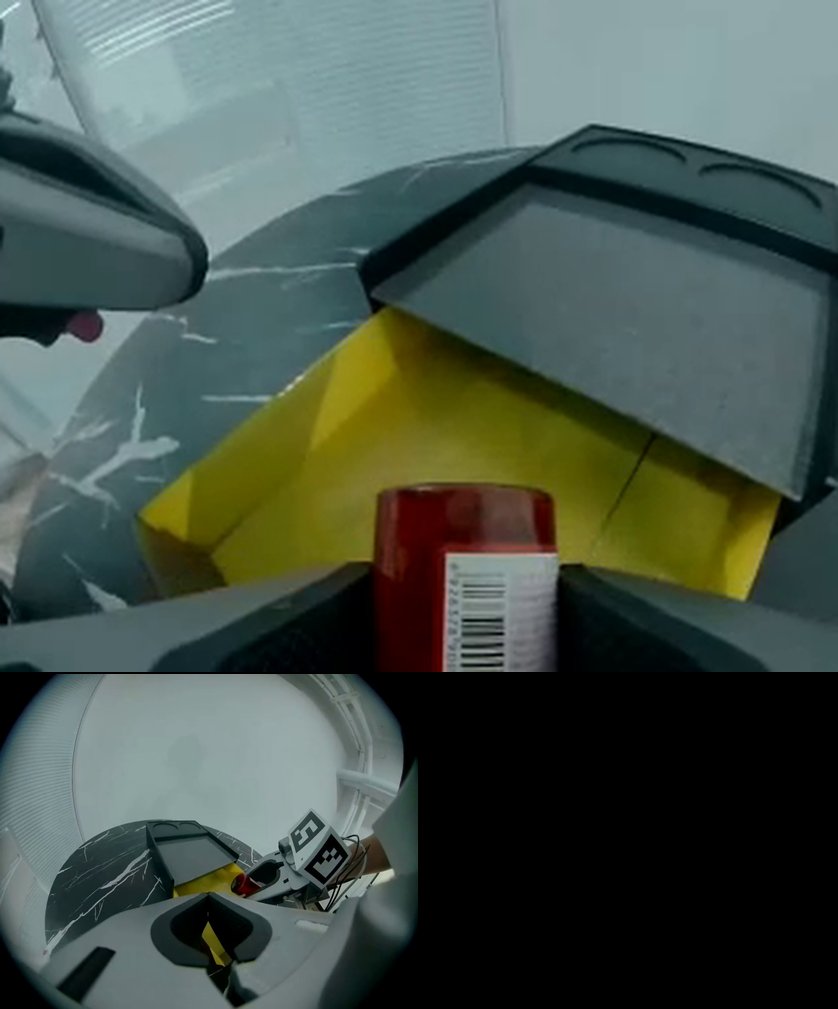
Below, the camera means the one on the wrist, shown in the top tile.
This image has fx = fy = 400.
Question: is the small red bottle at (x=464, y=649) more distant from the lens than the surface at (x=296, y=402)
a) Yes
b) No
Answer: b) No

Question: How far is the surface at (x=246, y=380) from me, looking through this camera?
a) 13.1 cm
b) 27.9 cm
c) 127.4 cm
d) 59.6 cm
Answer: b) 27.9 cm

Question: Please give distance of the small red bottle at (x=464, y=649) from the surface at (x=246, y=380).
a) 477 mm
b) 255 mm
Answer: b) 255 mm

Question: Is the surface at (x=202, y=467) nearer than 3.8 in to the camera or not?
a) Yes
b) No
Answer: b) No

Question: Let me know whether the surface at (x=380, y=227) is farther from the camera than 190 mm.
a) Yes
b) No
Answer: a) Yes

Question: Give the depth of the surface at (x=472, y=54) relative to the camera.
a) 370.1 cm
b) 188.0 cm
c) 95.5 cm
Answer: c) 95.5 cm

